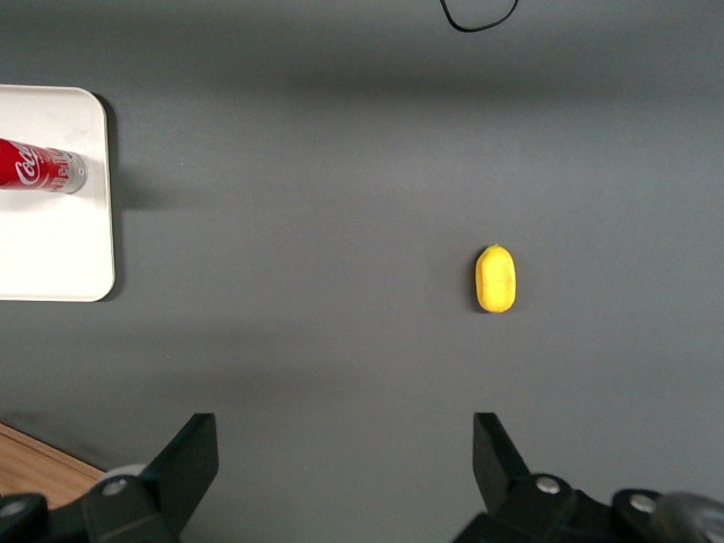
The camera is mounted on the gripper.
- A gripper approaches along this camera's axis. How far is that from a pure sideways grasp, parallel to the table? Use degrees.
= 82
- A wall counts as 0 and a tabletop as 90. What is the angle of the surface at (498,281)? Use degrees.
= 85
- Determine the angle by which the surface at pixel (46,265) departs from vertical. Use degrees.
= 89
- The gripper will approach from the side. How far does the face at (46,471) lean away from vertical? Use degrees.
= 6
